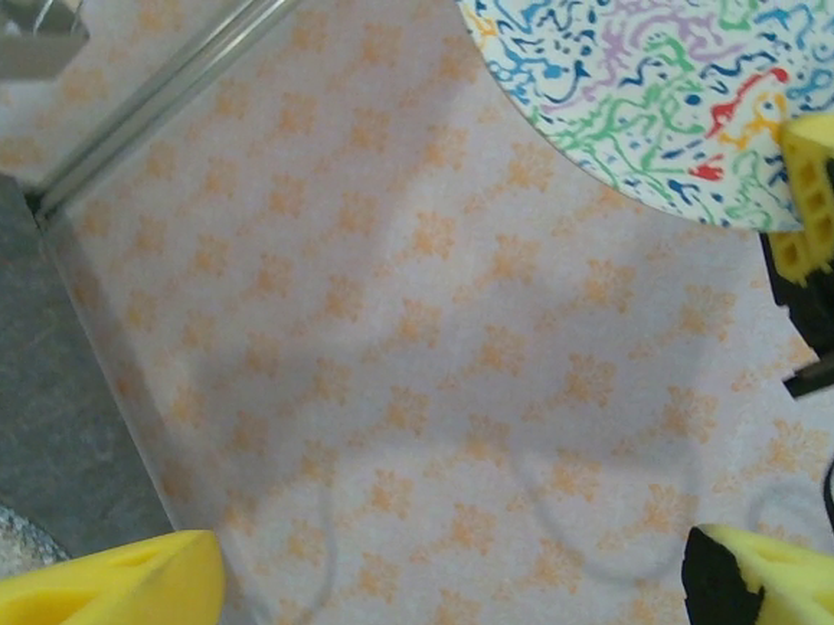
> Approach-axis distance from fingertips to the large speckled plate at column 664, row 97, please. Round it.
about 18 cm
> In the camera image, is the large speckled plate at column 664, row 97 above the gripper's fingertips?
yes
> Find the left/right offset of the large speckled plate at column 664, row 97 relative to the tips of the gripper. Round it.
8 cm to the right
